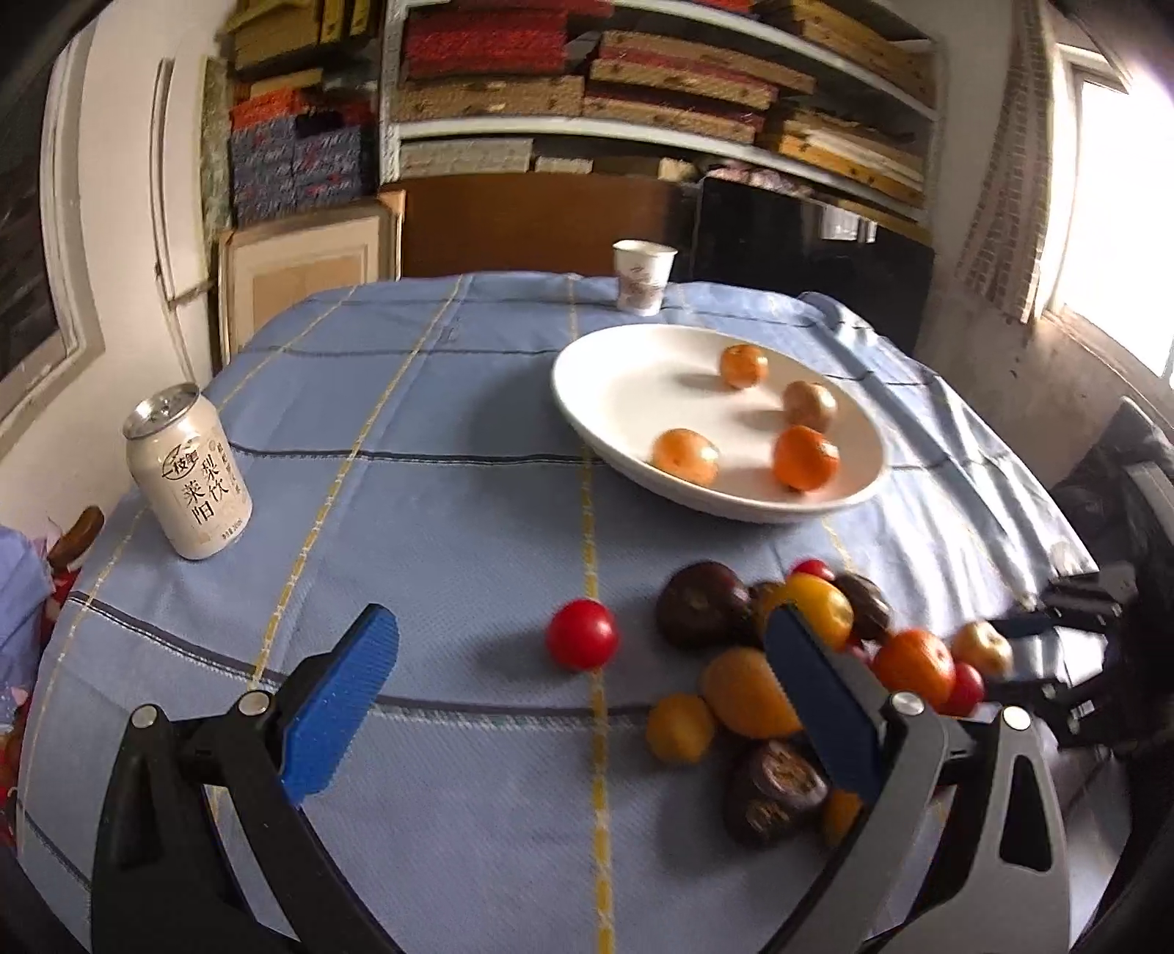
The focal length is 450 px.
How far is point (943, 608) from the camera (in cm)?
21.2
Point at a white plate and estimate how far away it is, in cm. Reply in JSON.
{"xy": [625, 382], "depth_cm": 36.3}
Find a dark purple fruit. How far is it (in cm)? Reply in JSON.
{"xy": [703, 607], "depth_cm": 18.6}
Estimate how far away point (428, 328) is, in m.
0.454
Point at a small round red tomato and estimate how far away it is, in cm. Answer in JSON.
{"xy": [580, 634], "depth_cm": 17.2}
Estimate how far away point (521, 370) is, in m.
0.386
